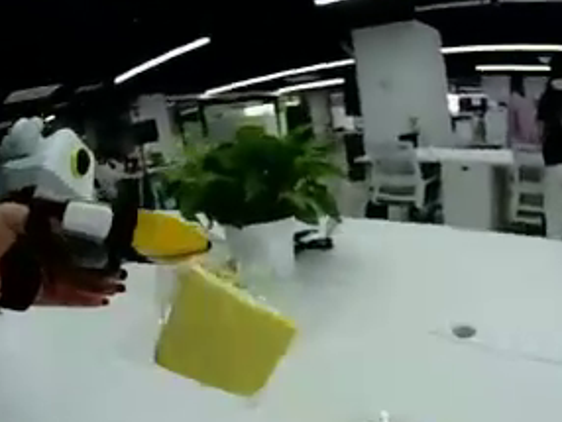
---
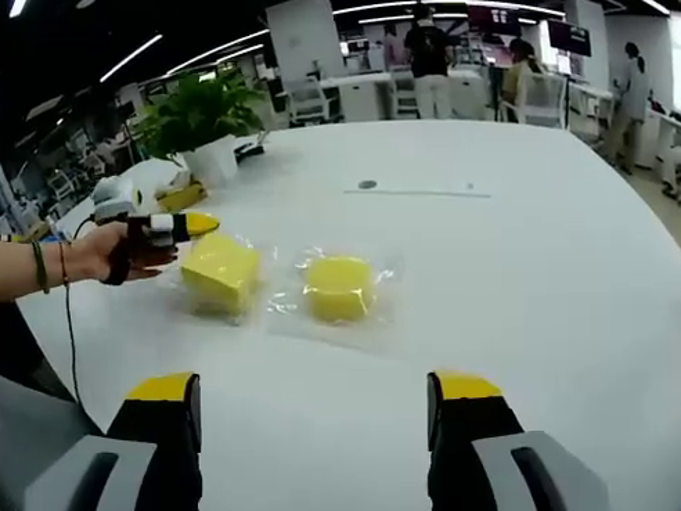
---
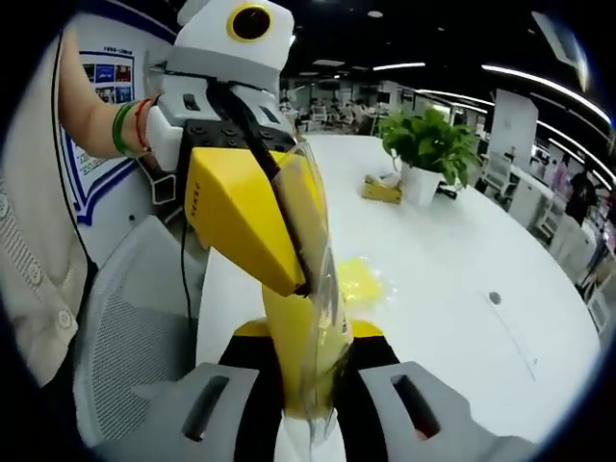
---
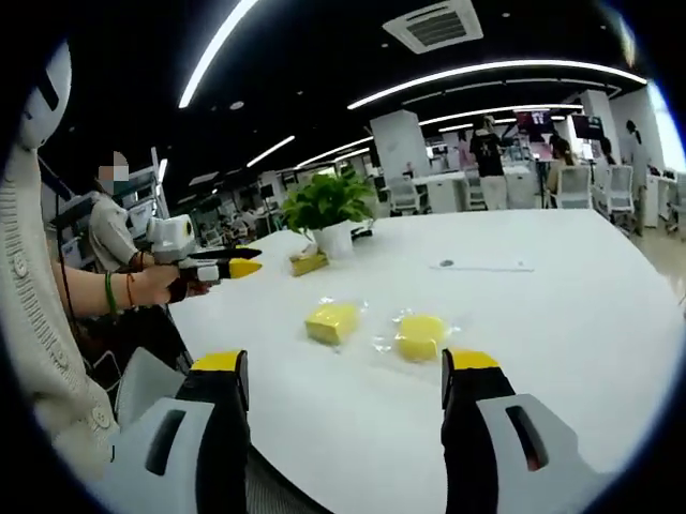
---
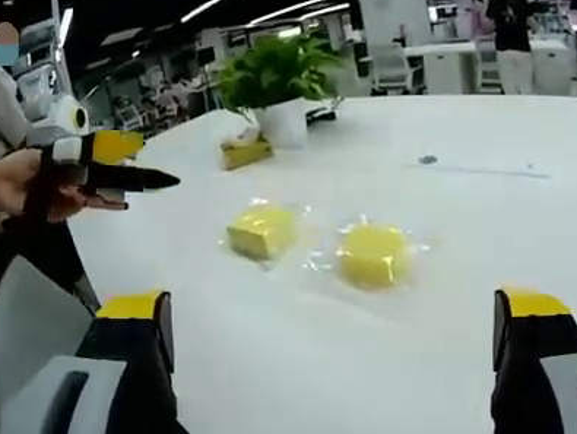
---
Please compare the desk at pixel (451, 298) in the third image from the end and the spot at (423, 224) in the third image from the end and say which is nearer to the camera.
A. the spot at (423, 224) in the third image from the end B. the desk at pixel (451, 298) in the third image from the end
B. the desk at pixel (451, 298) in the third image from the end
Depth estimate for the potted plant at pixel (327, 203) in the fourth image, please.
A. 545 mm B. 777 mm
B. 777 mm
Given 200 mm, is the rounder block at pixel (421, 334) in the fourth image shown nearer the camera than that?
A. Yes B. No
B. No
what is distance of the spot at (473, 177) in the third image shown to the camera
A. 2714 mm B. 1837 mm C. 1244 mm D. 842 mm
A. 2714 mm
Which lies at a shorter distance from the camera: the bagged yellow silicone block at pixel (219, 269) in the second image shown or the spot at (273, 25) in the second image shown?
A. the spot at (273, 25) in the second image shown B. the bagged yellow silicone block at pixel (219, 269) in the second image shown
B. the bagged yellow silicone block at pixel (219, 269) in the second image shown
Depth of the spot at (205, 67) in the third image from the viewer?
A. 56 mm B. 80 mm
B. 80 mm
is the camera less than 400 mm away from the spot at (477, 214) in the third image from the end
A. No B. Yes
A. No
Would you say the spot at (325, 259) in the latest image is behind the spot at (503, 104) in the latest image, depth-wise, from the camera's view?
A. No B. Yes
A. No
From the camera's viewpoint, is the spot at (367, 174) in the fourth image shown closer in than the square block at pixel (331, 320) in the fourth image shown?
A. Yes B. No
B. No
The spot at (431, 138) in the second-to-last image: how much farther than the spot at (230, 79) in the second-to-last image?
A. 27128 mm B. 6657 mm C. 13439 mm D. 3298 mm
D. 3298 mm
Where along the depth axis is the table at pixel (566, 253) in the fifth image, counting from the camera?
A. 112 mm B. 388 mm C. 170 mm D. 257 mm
D. 257 mm
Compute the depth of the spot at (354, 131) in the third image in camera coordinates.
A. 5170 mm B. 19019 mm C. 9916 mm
A. 5170 mm
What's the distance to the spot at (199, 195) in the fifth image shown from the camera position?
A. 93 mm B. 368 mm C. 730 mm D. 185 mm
C. 730 mm
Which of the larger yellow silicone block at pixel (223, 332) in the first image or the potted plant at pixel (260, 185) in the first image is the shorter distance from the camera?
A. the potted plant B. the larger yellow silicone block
B. the larger yellow silicone block
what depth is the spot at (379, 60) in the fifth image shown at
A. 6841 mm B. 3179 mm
B. 3179 mm
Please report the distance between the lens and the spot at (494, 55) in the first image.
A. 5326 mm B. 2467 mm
A. 5326 mm
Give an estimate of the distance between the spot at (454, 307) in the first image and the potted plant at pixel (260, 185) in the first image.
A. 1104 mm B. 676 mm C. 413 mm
C. 413 mm
